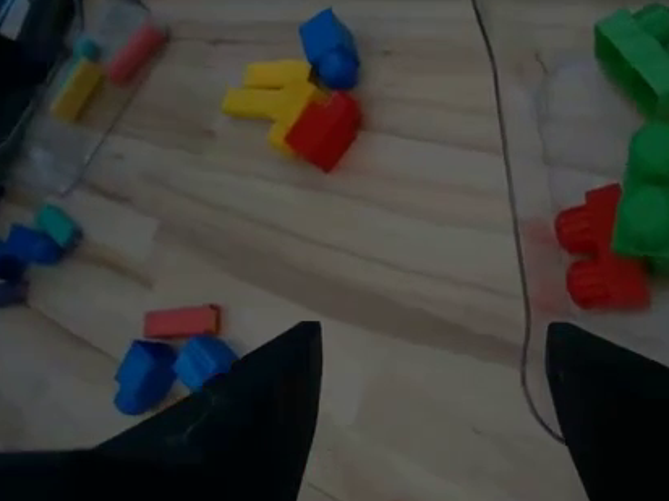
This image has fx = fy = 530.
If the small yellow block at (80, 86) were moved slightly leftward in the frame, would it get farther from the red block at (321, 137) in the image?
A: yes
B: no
A

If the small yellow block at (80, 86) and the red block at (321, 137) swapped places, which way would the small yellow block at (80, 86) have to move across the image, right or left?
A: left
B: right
B

